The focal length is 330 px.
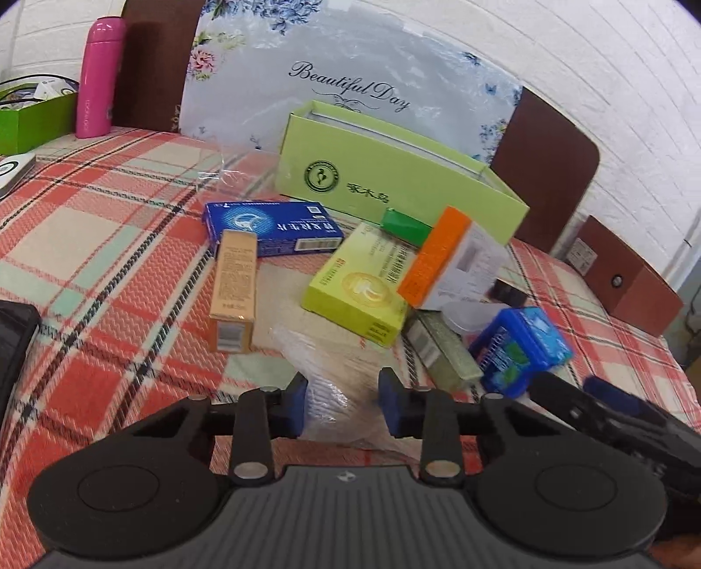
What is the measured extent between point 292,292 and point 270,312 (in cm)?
2.7

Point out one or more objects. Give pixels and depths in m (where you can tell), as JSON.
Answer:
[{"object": "yellow box", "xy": [359, 289], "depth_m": 0.219}, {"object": "tan carton", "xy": [235, 289], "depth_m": 0.170}, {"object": "clear plastic packet", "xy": [338, 372]}]

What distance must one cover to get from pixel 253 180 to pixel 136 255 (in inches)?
6.75

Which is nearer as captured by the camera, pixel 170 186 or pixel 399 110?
pixel 170 186

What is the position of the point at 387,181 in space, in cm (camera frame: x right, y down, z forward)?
(4.3, -11.7, 31.4)

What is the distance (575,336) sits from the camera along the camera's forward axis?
1.081 ft

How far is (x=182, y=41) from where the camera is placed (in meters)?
0.32

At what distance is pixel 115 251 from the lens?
19.2 cm

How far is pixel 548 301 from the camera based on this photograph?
1.207 ft

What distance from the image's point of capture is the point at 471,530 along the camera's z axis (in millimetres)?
41

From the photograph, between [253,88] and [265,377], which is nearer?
[265,377]

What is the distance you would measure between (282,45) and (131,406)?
17.76 inches

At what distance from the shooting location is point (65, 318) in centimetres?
13.8

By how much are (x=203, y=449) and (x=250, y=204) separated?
224 mm

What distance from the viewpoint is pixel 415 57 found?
0.35 meters

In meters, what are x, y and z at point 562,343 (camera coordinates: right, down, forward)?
(0.158, 0.035, 0.197)

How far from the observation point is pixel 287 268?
24.4 centimetres

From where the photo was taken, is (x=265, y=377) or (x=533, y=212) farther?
(x=533, y=212)
